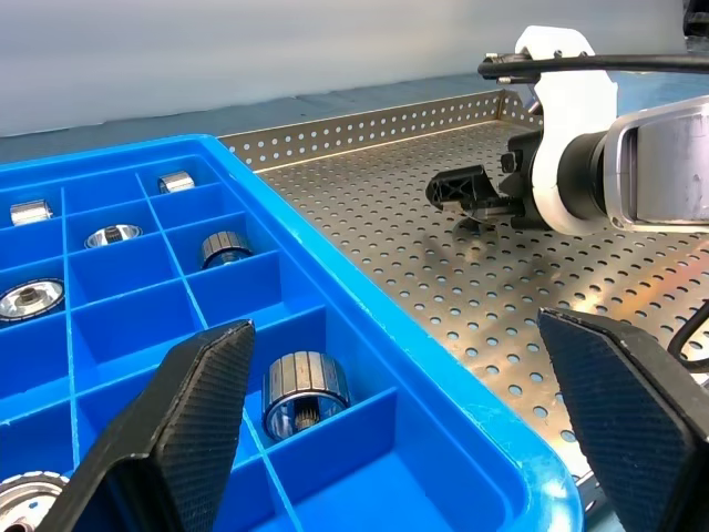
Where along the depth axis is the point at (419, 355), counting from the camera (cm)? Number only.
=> 15
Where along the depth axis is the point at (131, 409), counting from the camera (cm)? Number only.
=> 7
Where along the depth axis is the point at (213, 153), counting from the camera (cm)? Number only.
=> 29
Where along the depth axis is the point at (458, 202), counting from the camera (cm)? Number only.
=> 35
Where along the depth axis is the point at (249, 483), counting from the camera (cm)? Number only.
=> 14
